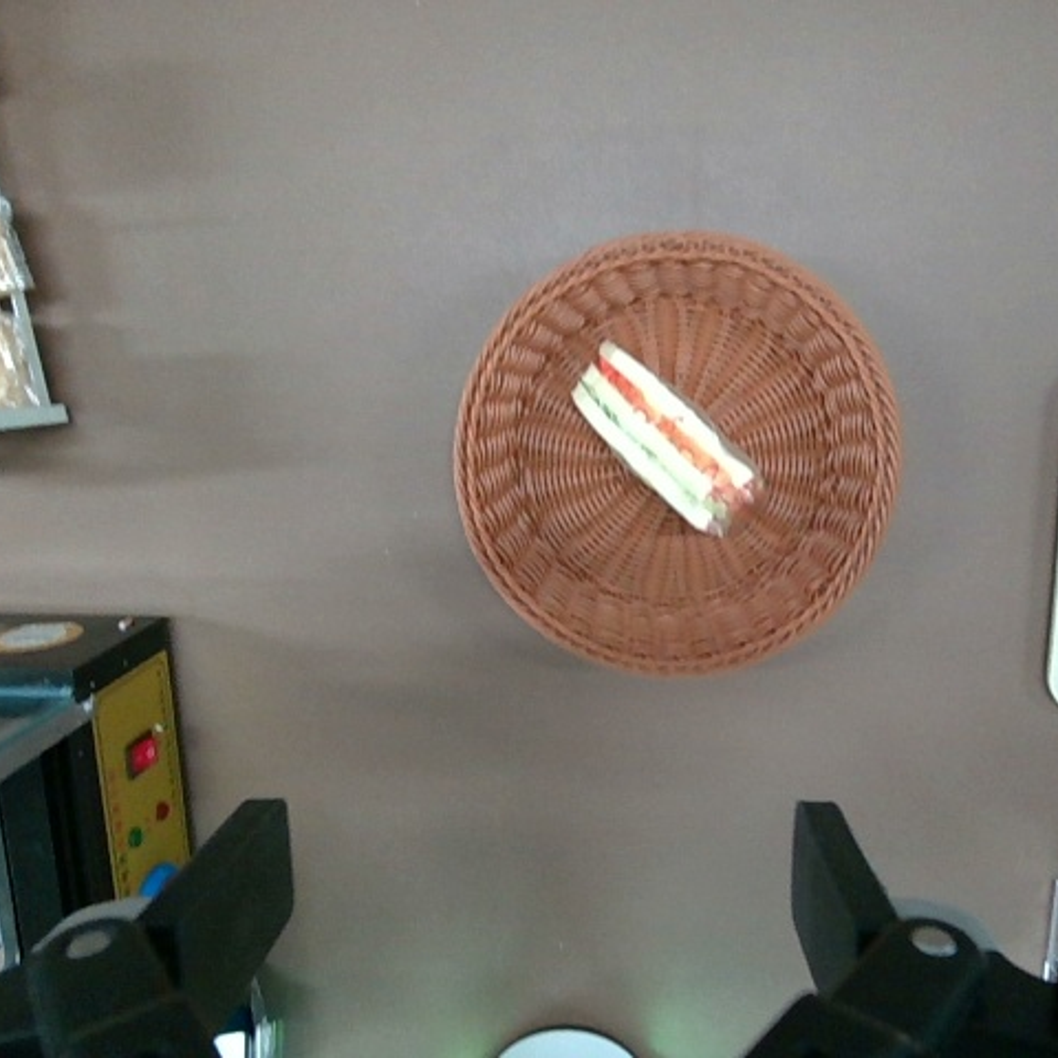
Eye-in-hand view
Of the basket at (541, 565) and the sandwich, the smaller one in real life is the sandwich.
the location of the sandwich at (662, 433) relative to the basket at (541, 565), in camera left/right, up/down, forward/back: 8 cm to the right, 8 cm up and 9 cm back
